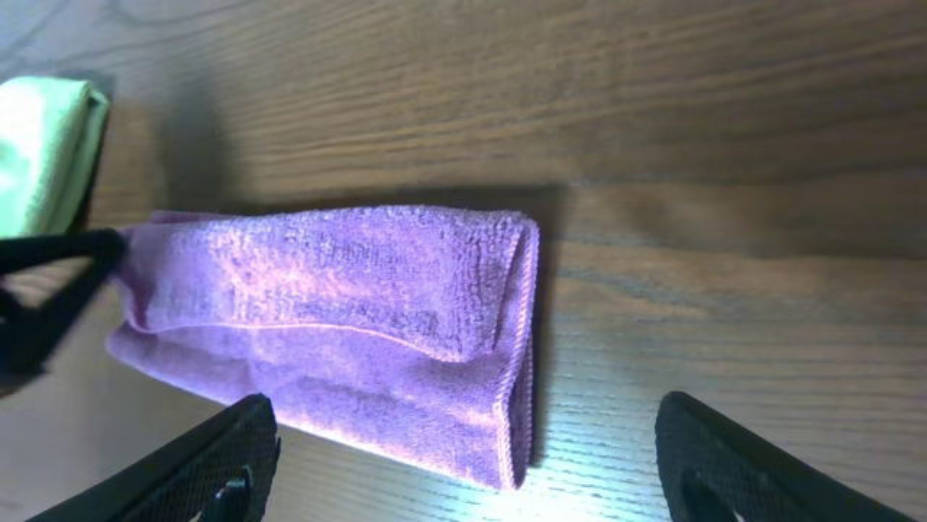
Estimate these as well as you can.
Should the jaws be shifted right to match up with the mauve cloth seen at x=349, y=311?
no

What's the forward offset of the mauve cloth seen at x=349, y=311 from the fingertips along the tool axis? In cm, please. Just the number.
12.3

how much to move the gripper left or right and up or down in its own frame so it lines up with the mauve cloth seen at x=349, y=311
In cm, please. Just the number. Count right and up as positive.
-5.3, -4.5

